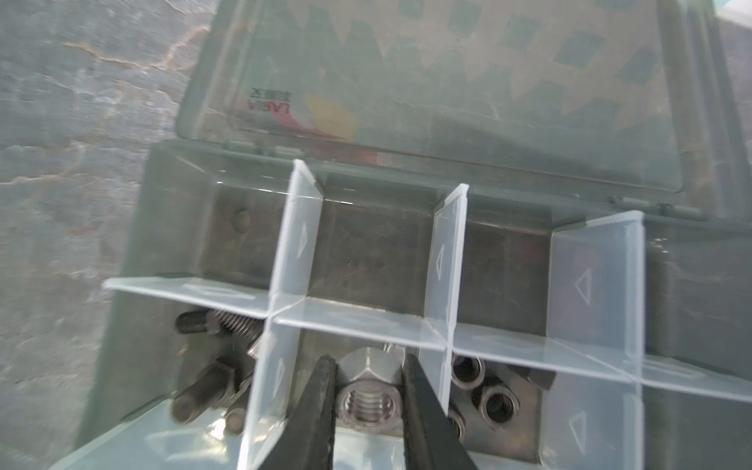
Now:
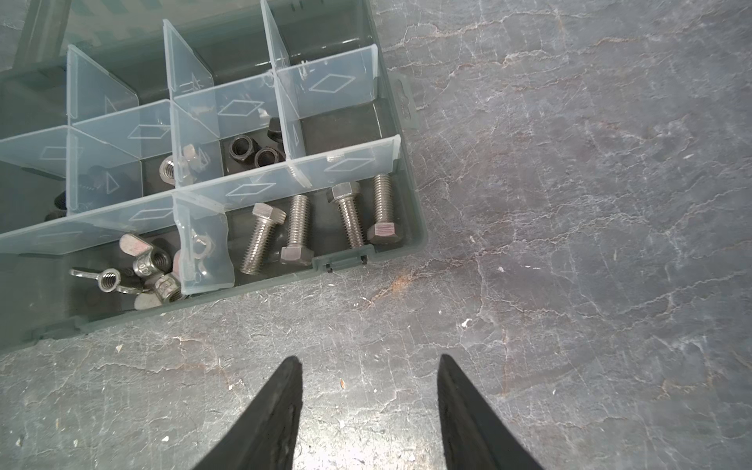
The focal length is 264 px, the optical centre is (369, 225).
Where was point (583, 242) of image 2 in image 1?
out of view
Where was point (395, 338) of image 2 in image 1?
out of view
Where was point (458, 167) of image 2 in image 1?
out of view
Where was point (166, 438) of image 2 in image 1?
out of view
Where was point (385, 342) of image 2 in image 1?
out of view
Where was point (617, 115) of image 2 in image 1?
out of view
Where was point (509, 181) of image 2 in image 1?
out of view
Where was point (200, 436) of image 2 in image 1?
out of view
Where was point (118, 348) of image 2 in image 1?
out of view
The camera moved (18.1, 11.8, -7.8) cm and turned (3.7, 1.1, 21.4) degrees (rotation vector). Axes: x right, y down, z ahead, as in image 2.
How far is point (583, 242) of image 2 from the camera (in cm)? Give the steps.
Same point in image 1: out of view, so can't triangulate
Depth by eye ≈ 20.3 cm
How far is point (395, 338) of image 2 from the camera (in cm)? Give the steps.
Same point in image 1: out of view, so can't triangulate
Depth by eye ≈ 19.9 cm
